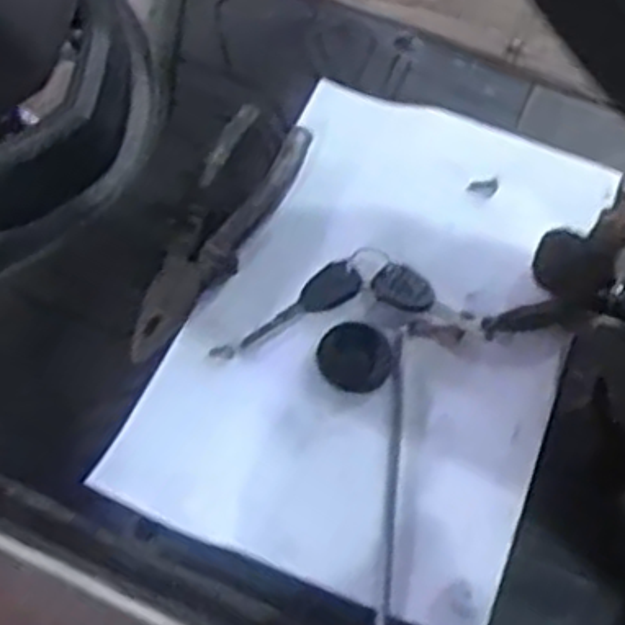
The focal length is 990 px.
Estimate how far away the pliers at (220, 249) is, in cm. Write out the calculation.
Edges: (263, 109), (135, 363)
Real size parallel to the image plane ≈ 16.7 cm
Size in pixels = √((263 - 135)² + (363 - 109)²) = 284 px
Distance = focal length · real size / size in pixels = 990 · 16.7 / 284 = 58.2 cm
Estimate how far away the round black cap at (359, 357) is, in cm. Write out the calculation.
Edges: (315, 357), (393, 357)
Real size parallel to the image plane ≈ 4.3 cm
Size in pixels = 393 - 315 = 78 px
Distance = focal length · real size / size in pixels = 990 · 4.3 / 78 = 54.6 cm
